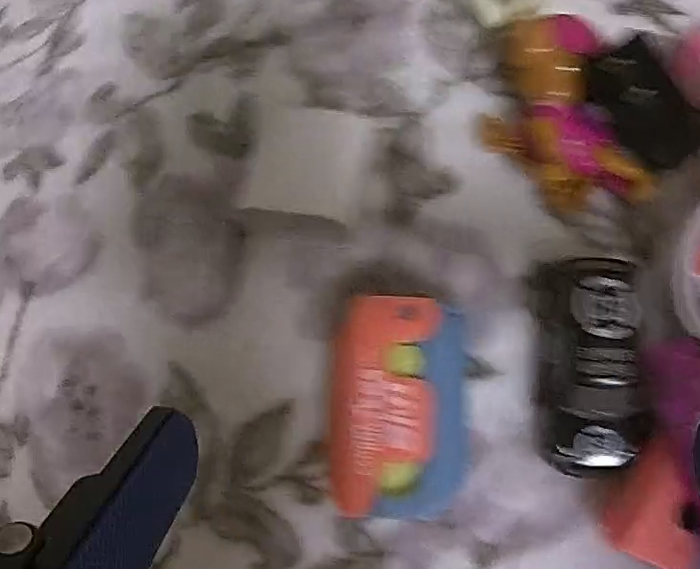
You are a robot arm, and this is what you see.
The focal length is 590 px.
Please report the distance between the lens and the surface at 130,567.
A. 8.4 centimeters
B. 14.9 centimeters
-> A
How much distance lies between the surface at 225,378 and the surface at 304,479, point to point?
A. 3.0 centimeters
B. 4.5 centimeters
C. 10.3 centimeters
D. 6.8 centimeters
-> B
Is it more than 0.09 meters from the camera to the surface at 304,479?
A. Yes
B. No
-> A
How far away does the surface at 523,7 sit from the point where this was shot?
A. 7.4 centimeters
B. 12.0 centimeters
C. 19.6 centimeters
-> C
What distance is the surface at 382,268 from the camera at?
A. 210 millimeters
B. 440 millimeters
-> A
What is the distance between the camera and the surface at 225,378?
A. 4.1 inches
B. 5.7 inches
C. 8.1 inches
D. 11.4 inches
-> C
